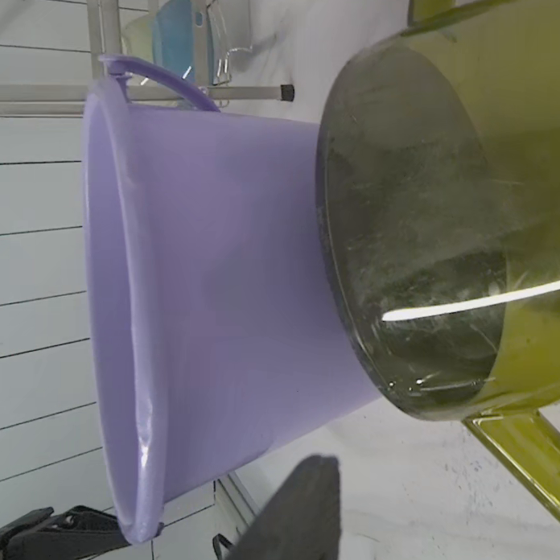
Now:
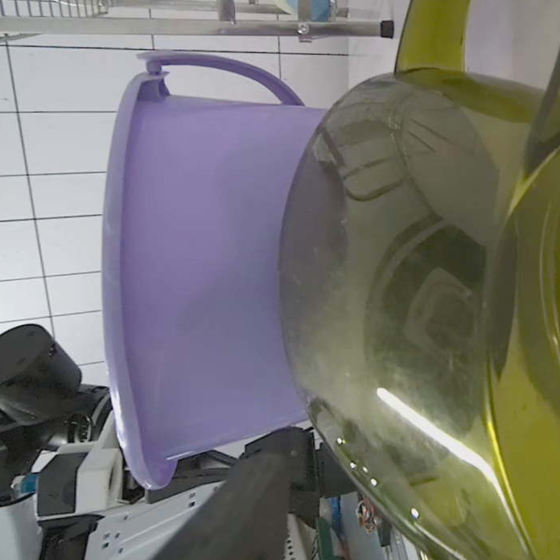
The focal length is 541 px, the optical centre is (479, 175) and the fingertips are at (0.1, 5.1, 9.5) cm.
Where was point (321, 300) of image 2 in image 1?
[411, 171]
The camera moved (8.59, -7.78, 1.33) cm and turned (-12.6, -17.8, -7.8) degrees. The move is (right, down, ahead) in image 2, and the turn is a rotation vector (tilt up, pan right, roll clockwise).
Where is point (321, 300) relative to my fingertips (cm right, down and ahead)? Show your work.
In image 1: (411, 171)
Lens distortion: small
With the camera's turn undone = (411, 171) rotated by (12.6, 17.8, 7.8) degrees = (591, 51)
Parallax in x = 591 - 321 = 270 px
Pixels from centre = 591 - 479 = 112 px
Depth = (focal length * move right - pixels from centre * move ahead) / parallax = (541 * 8.59 - 112 * 1.33) / 270 = (4647.19 - 148.96) / 270 = 4498.23 / 270 = 16.7 cm
Right of the camera: about -4.9 cm
Down from the camera: about 3.6 cm
From the fingertips = (right, down, depth) - fingertips = (-4.9, 3.6, 16.7) - (0.1, 5.1, 9.5) = (-5.0, -1.5, 7.2) cm
Between the fingers? no
